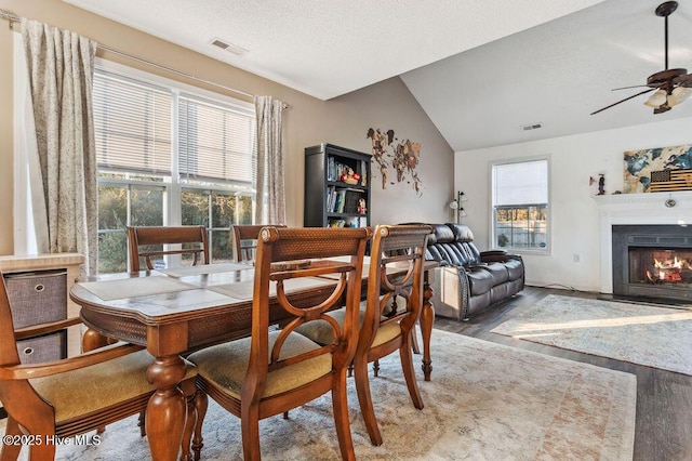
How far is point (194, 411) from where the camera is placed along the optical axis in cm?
125

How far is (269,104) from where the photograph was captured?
333 centimetres

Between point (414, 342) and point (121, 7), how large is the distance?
3245 millimetres

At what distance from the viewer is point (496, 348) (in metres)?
2.80

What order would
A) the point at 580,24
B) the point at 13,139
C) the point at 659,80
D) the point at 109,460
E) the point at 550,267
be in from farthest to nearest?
the point at 550,267 > the point at 580,24 > the point at 659,80 > the point at 13,139 > the point at 109,460

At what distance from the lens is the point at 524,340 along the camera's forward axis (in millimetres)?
3033

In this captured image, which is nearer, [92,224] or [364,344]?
[364,344]

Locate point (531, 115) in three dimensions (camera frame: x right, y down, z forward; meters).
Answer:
(2.91, -1.81, 5.26)

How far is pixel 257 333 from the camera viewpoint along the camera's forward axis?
1047 millimetres

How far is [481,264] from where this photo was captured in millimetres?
4598

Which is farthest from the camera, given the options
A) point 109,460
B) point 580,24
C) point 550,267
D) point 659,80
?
point 550,267

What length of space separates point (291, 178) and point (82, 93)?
186 centimetres

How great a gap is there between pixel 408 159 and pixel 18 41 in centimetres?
451

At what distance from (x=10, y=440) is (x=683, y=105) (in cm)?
684

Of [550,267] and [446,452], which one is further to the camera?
[550,267]

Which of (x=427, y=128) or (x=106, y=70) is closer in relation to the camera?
(x=106, y=70)

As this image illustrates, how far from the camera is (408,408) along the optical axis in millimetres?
1881

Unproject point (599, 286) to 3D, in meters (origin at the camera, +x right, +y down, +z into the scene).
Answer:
(3.89, 0.85, 5.14)

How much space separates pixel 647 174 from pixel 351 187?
4.30m

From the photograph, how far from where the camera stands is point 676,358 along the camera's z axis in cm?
258

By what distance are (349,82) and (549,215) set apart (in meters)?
4.16

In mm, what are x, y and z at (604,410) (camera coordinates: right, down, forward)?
(1434, 997, 1858)

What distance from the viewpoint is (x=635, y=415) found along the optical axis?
1814 mm
